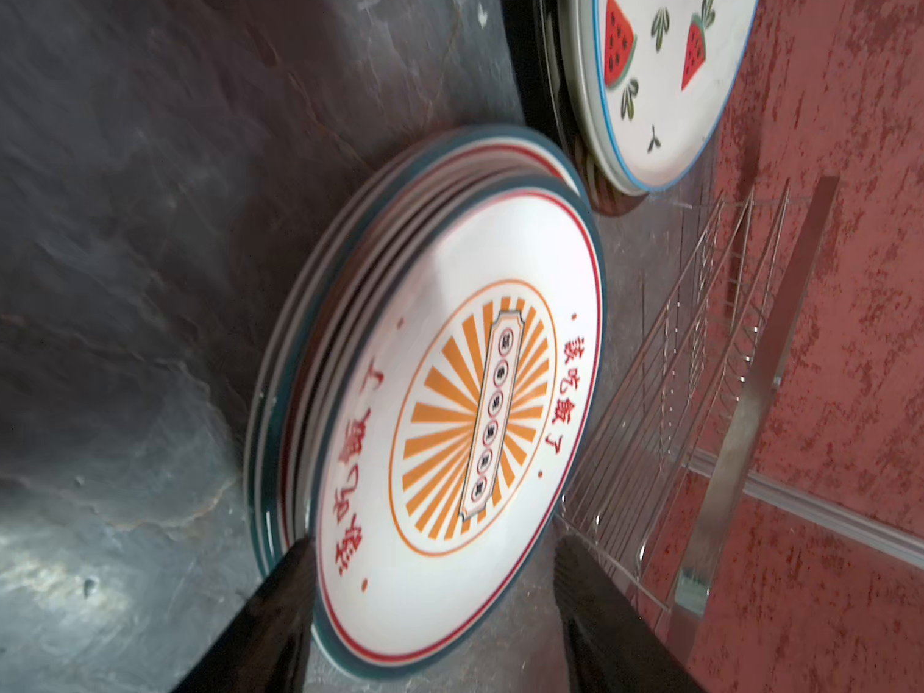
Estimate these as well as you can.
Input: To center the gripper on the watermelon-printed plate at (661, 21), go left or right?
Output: right
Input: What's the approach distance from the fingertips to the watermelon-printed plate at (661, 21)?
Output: about 19.4 centimeters
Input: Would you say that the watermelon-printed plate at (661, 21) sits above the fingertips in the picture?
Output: yes
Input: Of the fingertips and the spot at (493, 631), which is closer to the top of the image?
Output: the fingertips
